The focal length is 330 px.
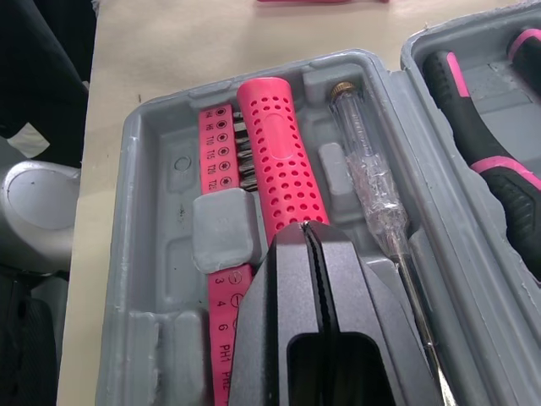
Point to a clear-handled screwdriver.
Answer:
(367, 182)

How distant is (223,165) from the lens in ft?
0.460

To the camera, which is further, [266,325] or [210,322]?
[210,322]

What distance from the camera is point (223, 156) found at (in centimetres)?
14.3

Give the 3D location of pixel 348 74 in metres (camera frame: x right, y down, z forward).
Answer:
(0.034, -0.058, 0.149)

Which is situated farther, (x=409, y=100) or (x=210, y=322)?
(x=409, y=100)

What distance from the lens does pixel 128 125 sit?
0.506 ft

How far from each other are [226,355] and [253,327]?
0.170 ft

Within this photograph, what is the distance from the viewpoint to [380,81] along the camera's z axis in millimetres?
140

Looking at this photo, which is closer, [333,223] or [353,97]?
[333,223]

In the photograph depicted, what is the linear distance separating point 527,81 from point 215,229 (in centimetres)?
14.4

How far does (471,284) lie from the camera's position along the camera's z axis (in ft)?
0.327

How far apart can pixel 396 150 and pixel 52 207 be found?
263mm

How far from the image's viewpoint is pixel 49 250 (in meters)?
0.263

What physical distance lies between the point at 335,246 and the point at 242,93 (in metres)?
0.095

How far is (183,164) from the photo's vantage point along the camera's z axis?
0.157 m

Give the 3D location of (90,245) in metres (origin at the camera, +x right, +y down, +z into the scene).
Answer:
(-0.084, 0.020, 0.153)

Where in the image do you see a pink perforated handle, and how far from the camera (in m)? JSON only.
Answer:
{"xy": [279, 152], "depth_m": 0.124}

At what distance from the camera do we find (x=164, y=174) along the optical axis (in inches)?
6.13
